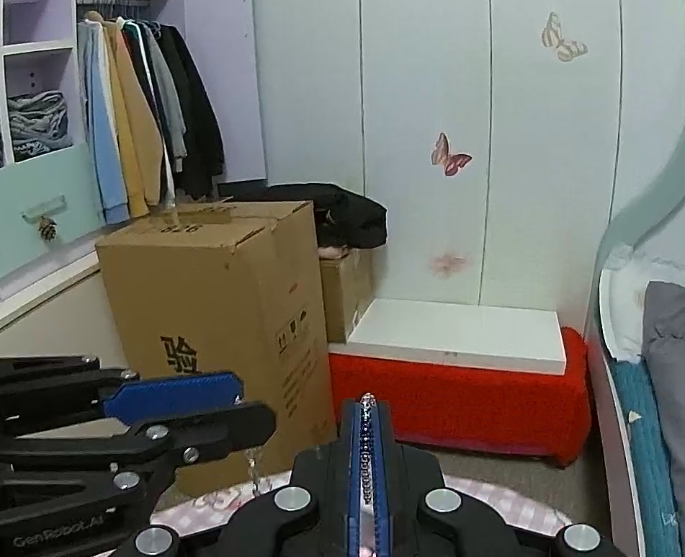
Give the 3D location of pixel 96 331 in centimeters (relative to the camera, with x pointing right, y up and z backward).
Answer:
(-61.1, -12.4, -97.8)

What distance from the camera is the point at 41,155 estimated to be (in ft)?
2.860

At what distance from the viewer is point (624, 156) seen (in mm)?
1097

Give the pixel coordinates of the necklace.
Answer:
(367, 468)

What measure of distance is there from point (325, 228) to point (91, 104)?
2.392ft

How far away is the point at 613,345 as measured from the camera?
103.3 cm

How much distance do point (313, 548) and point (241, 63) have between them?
4.921 feet

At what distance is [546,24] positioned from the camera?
3.391 ft

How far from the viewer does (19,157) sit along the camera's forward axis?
835 millimetres

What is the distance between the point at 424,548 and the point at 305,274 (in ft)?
3.259

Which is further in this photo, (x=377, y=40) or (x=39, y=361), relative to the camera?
(x=377, y=40)

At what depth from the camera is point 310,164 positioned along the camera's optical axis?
1.447 m

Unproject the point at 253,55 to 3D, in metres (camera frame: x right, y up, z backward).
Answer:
(-0.296, 0.732, -1.311)

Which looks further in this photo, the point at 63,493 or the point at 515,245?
the point at 515,245

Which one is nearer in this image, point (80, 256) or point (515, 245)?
point (80, 256)

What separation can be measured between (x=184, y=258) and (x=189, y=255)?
1.7 centimetres

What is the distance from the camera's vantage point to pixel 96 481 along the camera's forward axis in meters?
0.092

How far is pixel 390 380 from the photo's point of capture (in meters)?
1.224
